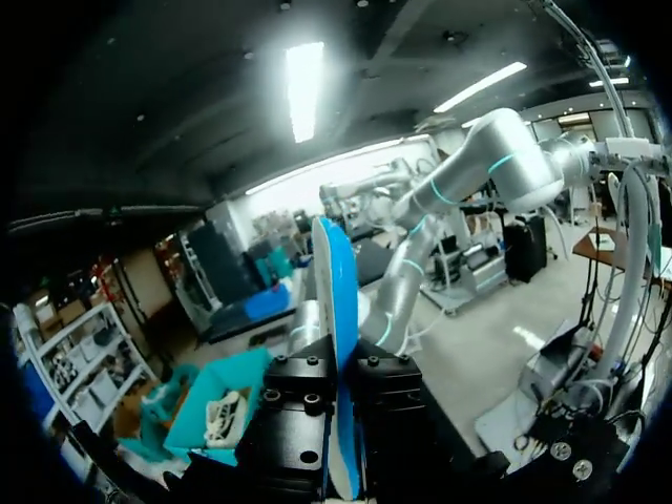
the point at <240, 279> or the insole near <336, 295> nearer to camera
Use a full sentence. Out of the point at <240, 279> and the insole near <336, 295>, closest to the camera is the insole near <336, 295>.
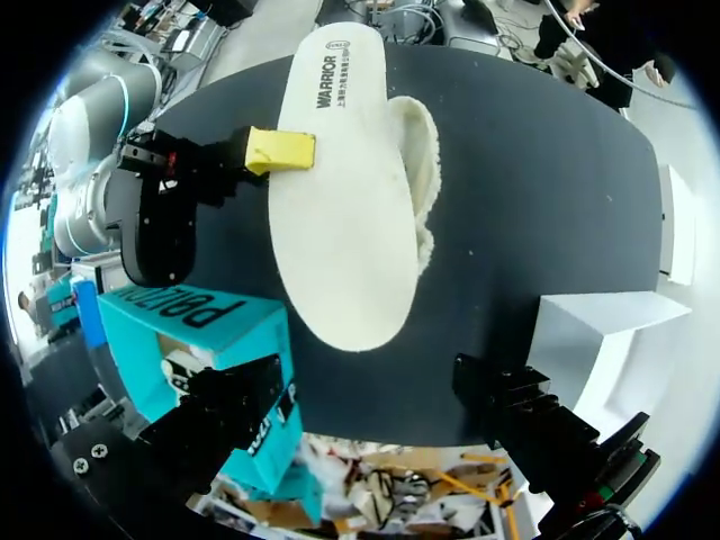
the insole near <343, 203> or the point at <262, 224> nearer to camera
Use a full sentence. Out of the insole near <343, 203> and the point at <262, 224>, closest to the camera is the insole near <343, 203>.
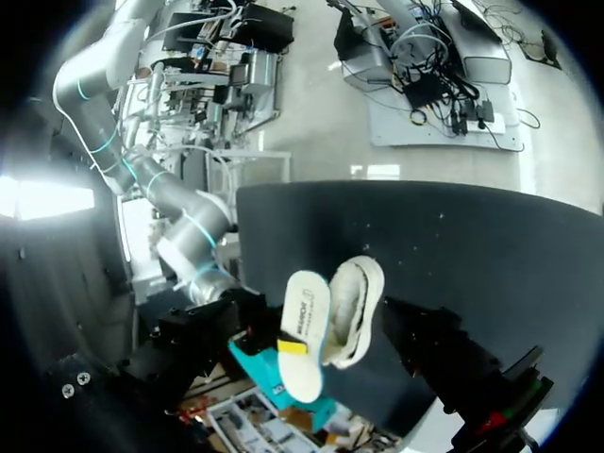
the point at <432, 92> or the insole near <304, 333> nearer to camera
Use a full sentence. Out of the point at <432, 92> and the insole near <304, 333>, closest to the camera is the insole near <304, 333>.
